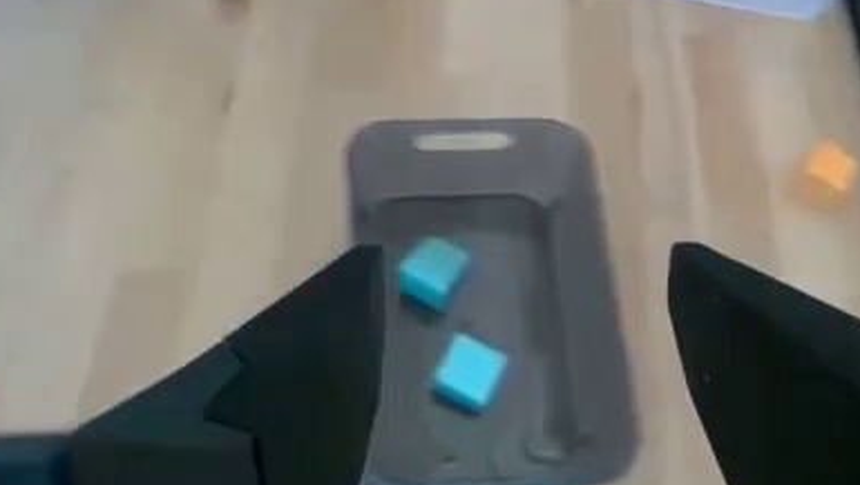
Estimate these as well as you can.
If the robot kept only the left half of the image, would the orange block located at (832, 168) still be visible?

No.

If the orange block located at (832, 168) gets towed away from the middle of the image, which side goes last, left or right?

Left.

